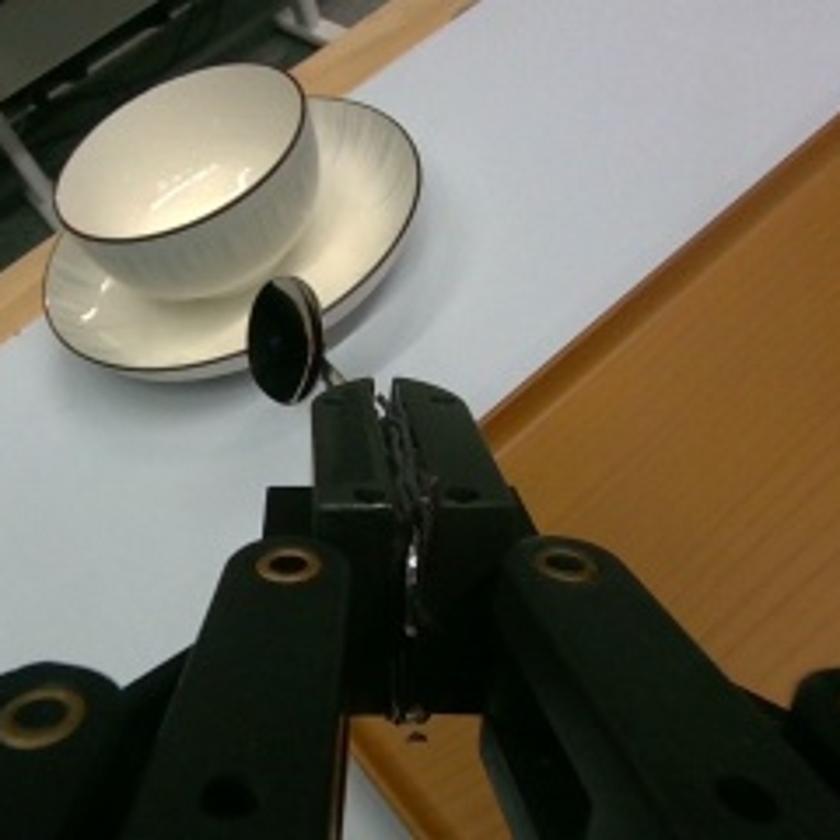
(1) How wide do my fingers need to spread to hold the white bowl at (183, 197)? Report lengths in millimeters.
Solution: 108
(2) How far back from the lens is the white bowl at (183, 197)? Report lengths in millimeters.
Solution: 359
